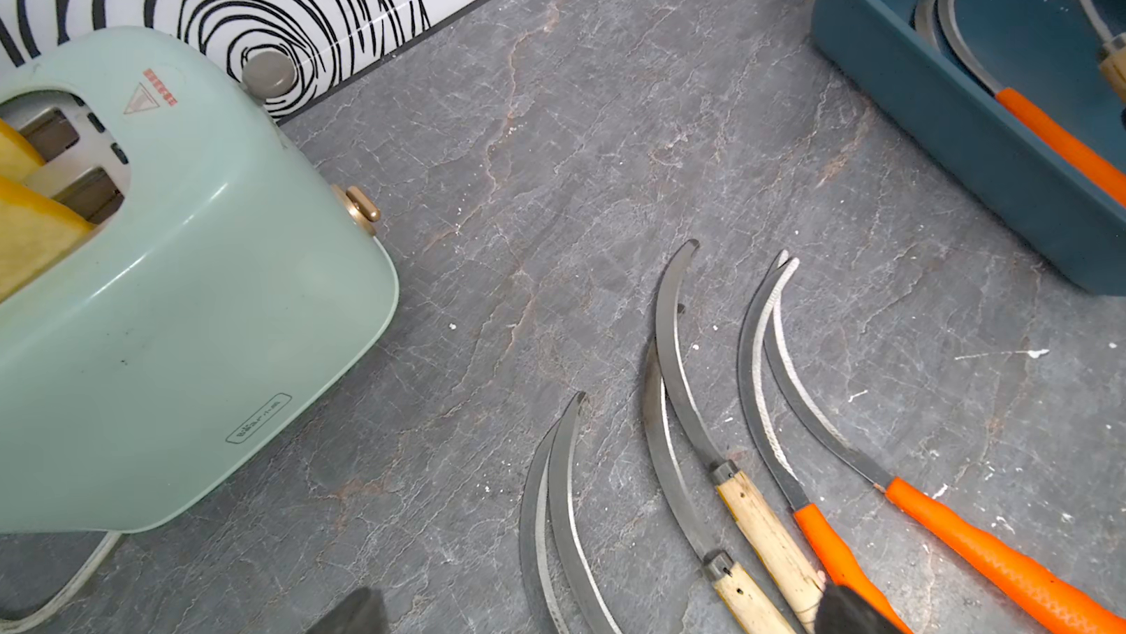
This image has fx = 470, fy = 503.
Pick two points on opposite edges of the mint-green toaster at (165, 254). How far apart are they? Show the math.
True size: about 24.7 cm
Edges: (165, 35), (165, 521)
Apparent size = 521 - 35 = 486 px
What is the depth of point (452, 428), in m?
0.320
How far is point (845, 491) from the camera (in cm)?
30.5
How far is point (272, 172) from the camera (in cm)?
21.3
